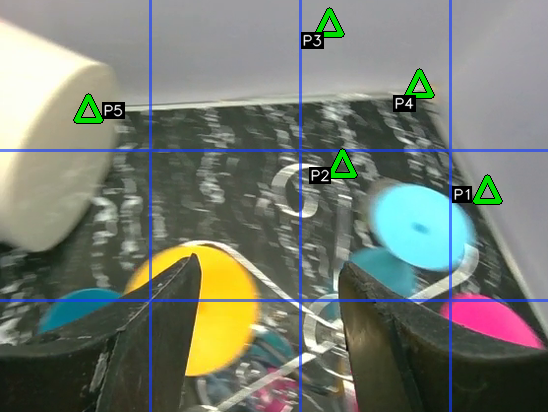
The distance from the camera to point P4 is 90.5 cm.
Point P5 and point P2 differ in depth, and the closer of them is point P5.
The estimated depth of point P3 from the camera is 67.5 cm.
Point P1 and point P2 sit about 32.6 cm from each other.
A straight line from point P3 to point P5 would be 43.6 cm long.
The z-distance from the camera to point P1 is 80.4 cm.
